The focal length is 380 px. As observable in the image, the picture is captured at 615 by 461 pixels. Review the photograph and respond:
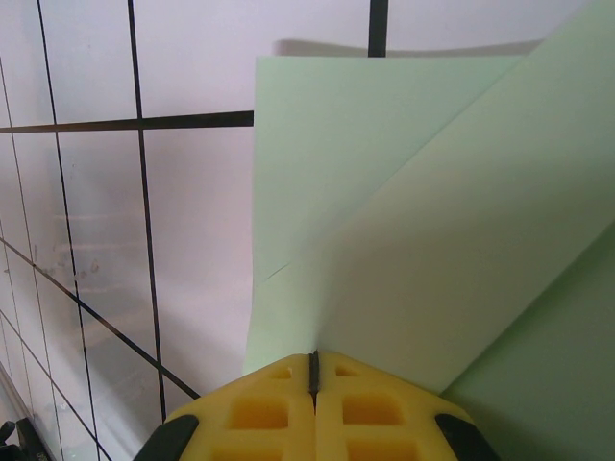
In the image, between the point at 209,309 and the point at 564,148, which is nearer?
the point at 564,148

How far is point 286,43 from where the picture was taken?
3.37 inches

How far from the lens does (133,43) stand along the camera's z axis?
13.2 centimetres

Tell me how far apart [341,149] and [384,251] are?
0.023m

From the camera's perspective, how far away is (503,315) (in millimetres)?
63

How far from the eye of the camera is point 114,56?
0.470 feet

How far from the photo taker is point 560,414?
59 mm

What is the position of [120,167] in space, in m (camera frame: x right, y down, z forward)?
(-0.077, -0.028, 0.156)

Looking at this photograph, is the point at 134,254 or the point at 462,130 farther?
the point at 134,254

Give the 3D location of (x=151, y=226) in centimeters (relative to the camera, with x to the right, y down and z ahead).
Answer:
(-6.0, -0.3, 14.5)

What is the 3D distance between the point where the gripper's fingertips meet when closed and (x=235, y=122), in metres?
0.069

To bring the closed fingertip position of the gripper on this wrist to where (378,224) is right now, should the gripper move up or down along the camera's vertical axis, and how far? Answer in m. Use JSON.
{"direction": "up", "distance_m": 0.036}

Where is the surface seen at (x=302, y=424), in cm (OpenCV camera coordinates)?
(-0.1, 3.1, 6.1)

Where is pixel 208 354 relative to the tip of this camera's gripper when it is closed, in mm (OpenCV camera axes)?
(-37, 8, 39)

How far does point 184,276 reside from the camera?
0.134 meters

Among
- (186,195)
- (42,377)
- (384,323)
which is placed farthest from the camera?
(42,377)

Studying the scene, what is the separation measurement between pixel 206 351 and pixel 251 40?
3.92 inches

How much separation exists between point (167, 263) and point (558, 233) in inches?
4.88

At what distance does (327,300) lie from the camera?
9.0cm

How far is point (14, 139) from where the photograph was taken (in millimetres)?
266

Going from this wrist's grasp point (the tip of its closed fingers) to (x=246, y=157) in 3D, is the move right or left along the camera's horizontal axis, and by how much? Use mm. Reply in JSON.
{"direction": "left", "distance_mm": 18}

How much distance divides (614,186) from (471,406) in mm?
44

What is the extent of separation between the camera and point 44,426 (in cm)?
37.5

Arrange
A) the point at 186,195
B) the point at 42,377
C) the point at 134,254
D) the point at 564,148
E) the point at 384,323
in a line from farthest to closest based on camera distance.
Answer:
the point at 42,377 > the point at 134,254 > the point at 186,195 > the point at 384,323 > the point at 564,148

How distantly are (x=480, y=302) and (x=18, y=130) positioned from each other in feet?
1.001

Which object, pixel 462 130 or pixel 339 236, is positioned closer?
pixel 462 130

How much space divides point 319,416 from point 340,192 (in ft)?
0.143
